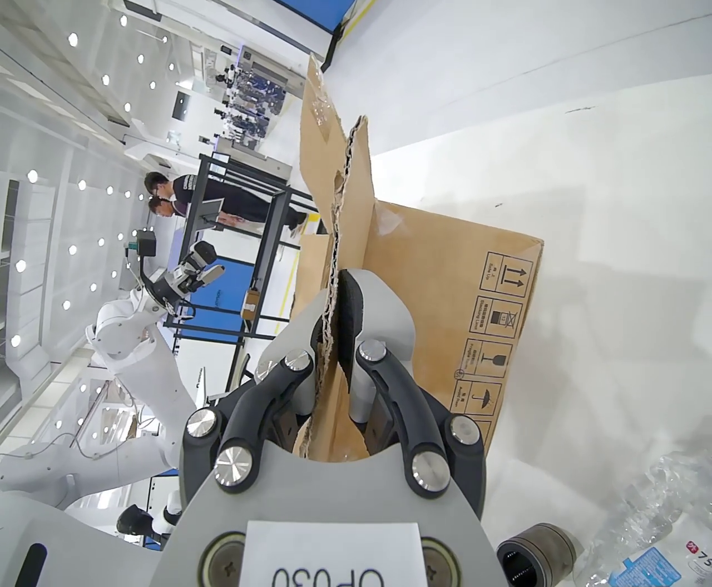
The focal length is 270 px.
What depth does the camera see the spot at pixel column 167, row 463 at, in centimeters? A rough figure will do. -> Estimated at 56 centimeters.
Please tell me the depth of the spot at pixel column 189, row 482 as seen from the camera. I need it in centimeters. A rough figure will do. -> The camera is 6 centimeters from the spot at pixel column 189, row 482.
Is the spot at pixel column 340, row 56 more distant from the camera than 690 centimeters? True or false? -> false
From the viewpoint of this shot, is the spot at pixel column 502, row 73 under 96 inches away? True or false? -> true
